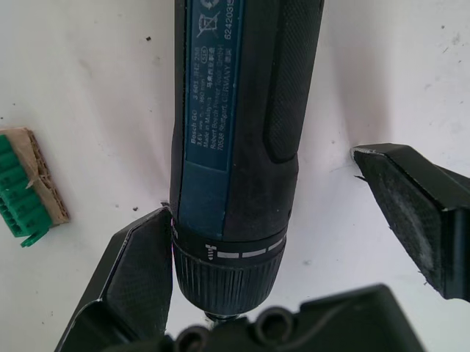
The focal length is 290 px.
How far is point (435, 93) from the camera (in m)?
0.096
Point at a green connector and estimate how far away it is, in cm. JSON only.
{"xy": [23, 212], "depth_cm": 11.9}
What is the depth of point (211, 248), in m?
0.084
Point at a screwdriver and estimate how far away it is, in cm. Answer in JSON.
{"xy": [245, 51], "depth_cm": 6.4}
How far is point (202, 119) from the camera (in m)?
0.072
